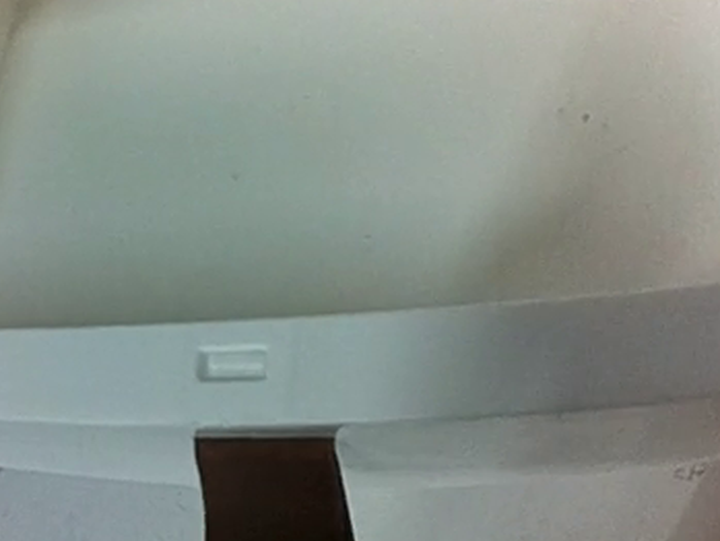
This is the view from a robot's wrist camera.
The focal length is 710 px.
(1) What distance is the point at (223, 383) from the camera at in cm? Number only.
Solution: 9.0
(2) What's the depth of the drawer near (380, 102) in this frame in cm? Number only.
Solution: 18.2
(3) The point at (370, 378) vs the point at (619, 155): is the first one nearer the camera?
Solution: yes
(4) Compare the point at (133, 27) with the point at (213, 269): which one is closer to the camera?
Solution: point at (213, 269)
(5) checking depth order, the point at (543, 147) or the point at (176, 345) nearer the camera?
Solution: point at (176, 345)
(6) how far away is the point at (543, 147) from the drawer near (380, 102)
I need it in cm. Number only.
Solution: 4.4
